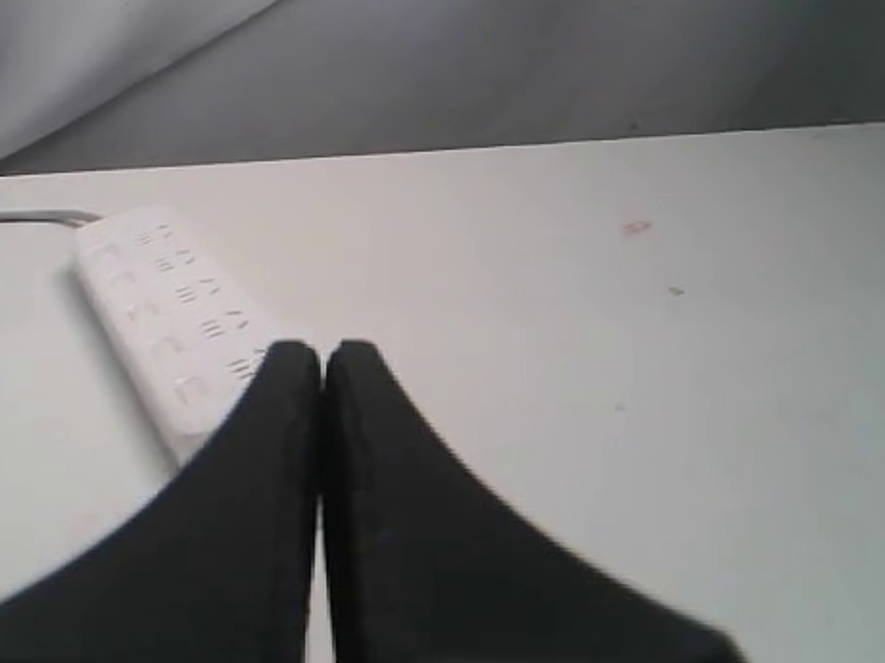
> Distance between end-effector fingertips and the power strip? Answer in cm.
36.4
